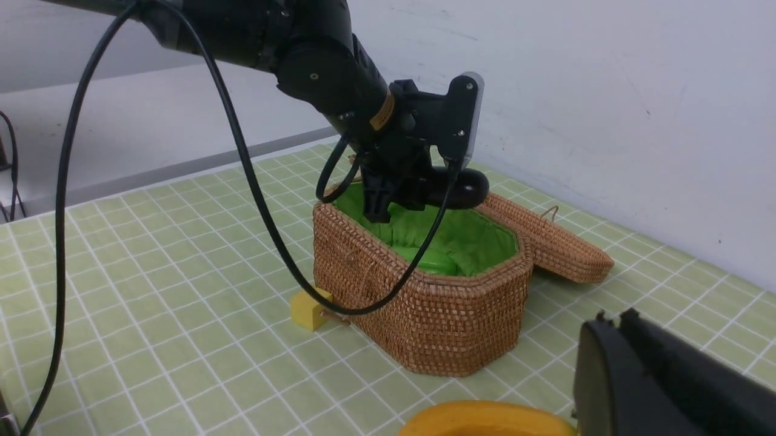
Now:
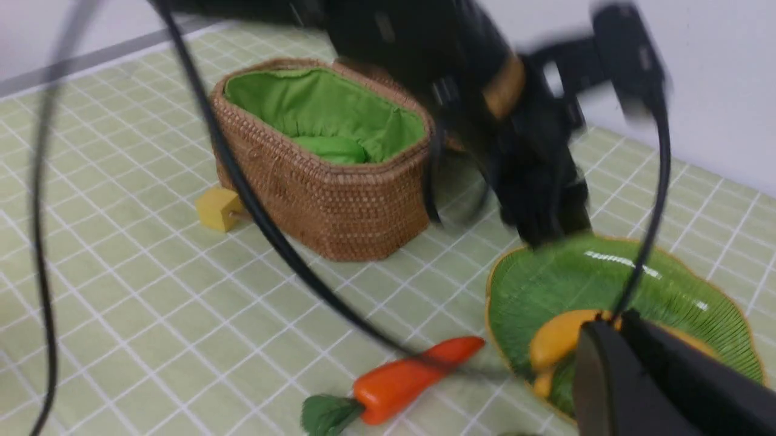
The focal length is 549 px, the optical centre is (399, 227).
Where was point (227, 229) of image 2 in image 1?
[315, 328]
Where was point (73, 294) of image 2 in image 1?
[164, 377]
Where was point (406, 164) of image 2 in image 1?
[499, 280]
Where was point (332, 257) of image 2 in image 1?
[414, 368]
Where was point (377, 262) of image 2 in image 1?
[460, 379]
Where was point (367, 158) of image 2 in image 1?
[457, 271]
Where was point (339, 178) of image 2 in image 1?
[431, 288]
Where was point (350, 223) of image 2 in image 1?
[436, 335]
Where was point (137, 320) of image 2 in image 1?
[219, 410]
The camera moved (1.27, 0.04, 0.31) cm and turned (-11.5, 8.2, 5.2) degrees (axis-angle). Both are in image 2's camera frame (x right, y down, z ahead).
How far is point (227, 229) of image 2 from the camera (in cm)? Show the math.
In image 1: (315, 328)
Lens distortion: small
Corrected for the turn = (315, 328) rotated by (11.5, -8.2, -5.2) degrees = (239, 229)
Parallax in x = 239 - 227 = 12 px
Pixels from centre = 239 - 399 = -160 px
Depth = (focal length * move right - pixels from centre * move ahead) / parallax = (549 * 1.27 - (-160) * 0.31) / 12 = (697.23 - (-49.6)) / 12 = 746.83 / 12 = 62.2 cm
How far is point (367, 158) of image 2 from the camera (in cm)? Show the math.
In image 1: (457, 271)
Lens distortion: small
Corrected for the turn = (457, 271) rotated by (11.5, -8.2, -5.2) degrees = (377, 159)
Parallax in x = 377 - 367 = 10 px
Pixels from centre = 377 - 399 = -22 px
Depth = (focal length * move right - pixels from centre * move ahead) / parallax = (549 * 1.27 - (-22) * 0.31) / 10 = (697.23 - (-6.82)) / 10 = 704.05 / 10 = 70.4 cm
